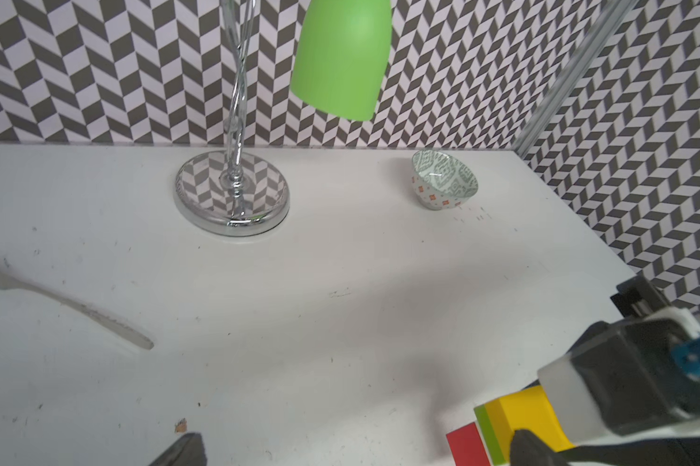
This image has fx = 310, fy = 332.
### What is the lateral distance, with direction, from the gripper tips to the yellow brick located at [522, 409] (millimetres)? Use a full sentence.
Compared with the fingertips, the yellow brick located at [522, 409] sits off to the side by 111 mm right.

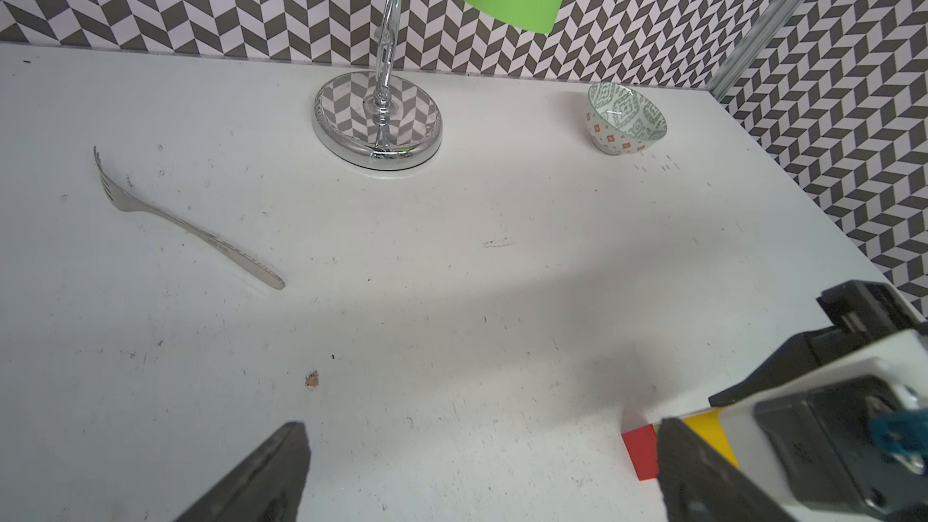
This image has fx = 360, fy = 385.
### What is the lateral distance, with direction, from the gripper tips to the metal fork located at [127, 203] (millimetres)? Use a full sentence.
Compared with the fingertips, the metal fork located at [127, 203] sits off to the side by 267 mm left.

